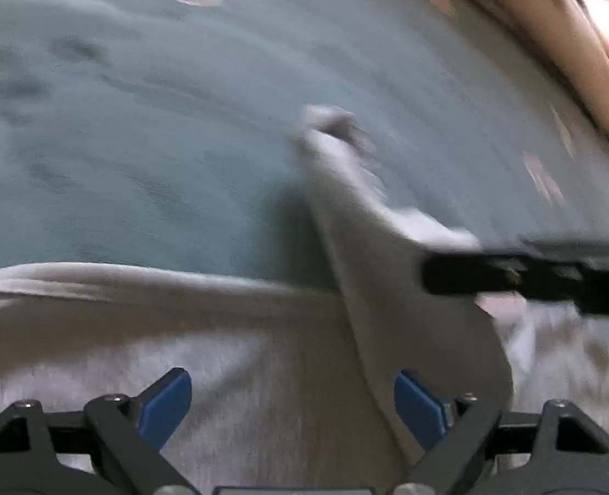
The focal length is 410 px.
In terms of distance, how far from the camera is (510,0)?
687 millimetres

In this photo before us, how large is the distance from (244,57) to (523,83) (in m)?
0.605

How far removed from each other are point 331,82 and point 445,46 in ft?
0.956

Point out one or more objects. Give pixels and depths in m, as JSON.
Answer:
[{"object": "teal flowered bedspread", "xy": [78, 101], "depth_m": 0.206}]

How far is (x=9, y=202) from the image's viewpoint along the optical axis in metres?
0.168

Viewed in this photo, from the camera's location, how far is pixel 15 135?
180 mm

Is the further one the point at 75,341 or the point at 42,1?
the point at 42,1

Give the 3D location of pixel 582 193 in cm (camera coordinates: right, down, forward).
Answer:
(50.6, -10.8, 61.7)

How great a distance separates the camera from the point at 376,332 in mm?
210

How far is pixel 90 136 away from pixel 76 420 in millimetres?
173

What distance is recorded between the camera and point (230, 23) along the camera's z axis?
0.294 m

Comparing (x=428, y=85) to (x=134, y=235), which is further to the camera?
(x=428, y=85)

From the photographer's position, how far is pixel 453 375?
0.185 metres

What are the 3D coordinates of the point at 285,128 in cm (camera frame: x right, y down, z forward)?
(-1.3, -8.4, 27.8)

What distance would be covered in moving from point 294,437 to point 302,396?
2.3 cm

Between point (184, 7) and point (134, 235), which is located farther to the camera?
point (184, 7)

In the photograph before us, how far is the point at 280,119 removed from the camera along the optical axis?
0.279 metres

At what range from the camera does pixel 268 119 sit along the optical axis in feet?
0.895
